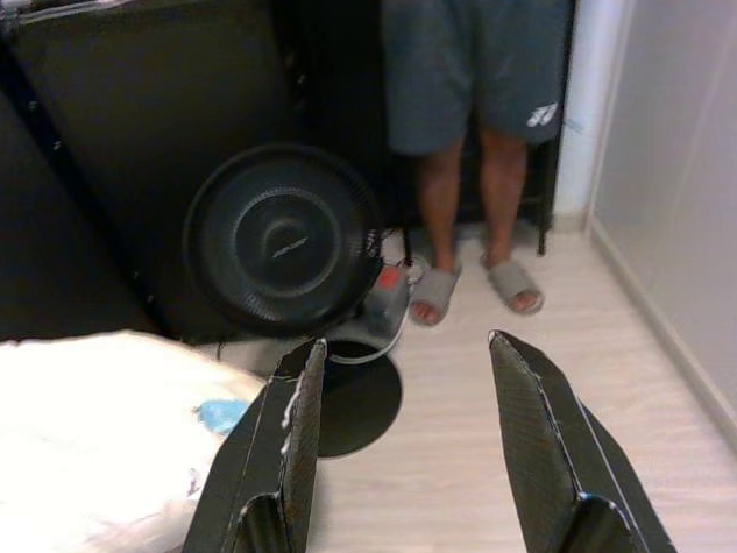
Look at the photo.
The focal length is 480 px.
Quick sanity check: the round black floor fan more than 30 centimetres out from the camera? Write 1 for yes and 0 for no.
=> 1
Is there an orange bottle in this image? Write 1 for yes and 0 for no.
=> 0
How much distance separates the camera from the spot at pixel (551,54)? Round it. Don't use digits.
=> ninety-two centimetres
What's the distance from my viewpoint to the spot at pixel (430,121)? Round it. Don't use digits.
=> one hundred centimetres
